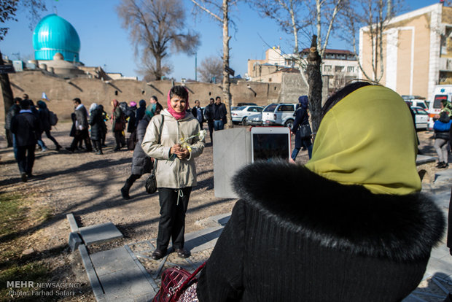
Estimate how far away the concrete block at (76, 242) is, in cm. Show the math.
Endpoints: (73, 232), (73, 251)
True span: about 25.1 cm
Span in pixels = 251 - 232 = 19 px
Focal length: about 310 px
Depth = focal length * true span / span in pixels = 310 * 25.1 / 19 = 409.5 cm
